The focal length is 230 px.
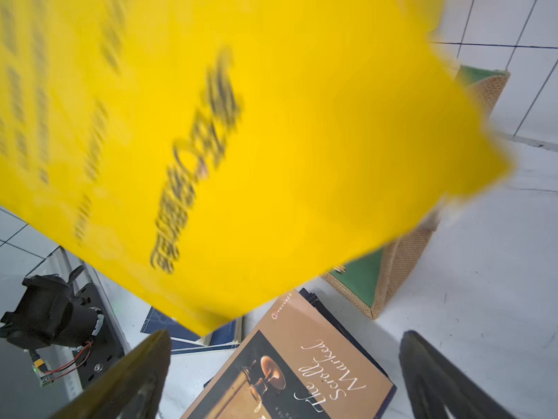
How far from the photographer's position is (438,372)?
2.84 inches

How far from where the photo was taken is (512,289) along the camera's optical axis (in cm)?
30.5

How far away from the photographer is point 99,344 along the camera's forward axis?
422 mm

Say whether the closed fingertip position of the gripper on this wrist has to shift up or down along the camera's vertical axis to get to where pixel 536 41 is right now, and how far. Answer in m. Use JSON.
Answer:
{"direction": "up", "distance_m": 0.284}

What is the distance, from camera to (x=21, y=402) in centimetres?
41.1

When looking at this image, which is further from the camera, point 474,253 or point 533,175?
point 533,175

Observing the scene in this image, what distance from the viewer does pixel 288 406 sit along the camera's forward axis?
0.24 m

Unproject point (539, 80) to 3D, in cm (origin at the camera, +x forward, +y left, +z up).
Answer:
(36.4, -41.8, 19.3)

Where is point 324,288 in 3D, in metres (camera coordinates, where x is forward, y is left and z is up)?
(0.376, -0.074, -0.119)

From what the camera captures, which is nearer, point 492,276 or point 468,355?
point 468,355

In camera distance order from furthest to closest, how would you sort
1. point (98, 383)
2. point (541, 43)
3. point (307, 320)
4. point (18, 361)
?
1. point (18, 361)
2. point (541, 43)
3. point (307, 320)
4. point (98, 383)

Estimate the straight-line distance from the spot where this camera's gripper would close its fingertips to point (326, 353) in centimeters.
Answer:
19.7

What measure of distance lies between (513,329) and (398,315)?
0.428 feet

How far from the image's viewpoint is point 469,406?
6.1 cm

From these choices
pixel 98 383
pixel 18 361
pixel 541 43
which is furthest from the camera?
pixel 18 361

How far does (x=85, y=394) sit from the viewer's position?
64 mm

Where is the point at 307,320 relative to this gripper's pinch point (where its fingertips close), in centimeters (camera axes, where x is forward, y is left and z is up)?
(18.7, -3.2, -7.4)

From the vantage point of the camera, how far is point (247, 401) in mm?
257

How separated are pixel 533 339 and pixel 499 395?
0.08 metres

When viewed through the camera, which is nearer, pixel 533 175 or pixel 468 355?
pixel 468 355

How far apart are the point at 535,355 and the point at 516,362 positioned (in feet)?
0.07

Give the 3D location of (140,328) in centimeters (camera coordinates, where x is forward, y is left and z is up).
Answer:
(42.8, 24.9, -20.0)

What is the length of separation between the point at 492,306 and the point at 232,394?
0.34 m

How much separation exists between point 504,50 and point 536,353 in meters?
0.41

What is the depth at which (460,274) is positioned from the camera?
33.2 cm

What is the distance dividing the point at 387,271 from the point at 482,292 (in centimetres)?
18.8

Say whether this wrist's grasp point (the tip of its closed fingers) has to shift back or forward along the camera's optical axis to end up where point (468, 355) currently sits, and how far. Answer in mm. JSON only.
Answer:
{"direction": "forward", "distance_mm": 187}
